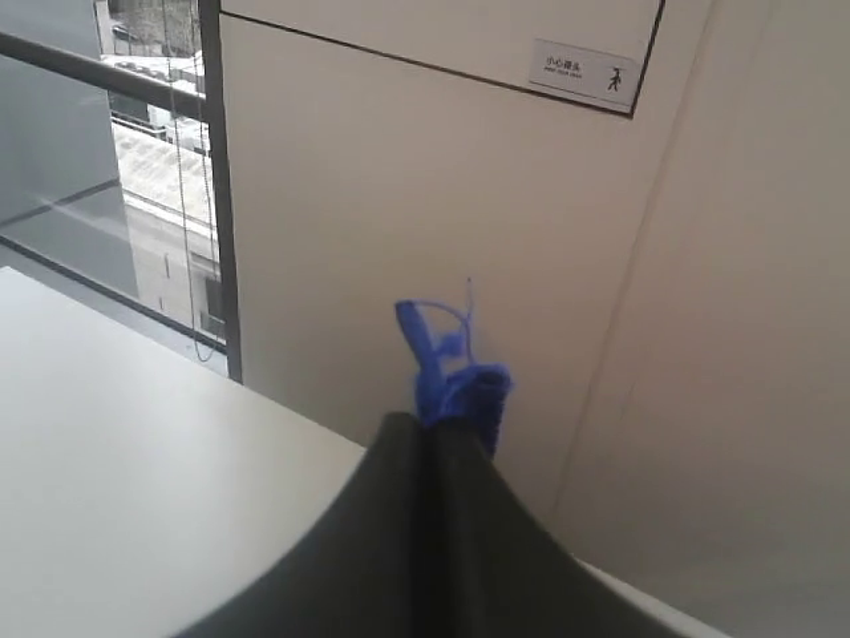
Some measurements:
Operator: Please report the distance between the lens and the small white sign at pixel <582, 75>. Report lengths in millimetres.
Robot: ~896mm.
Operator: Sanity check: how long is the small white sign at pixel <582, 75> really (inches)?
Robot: ~5.9in.
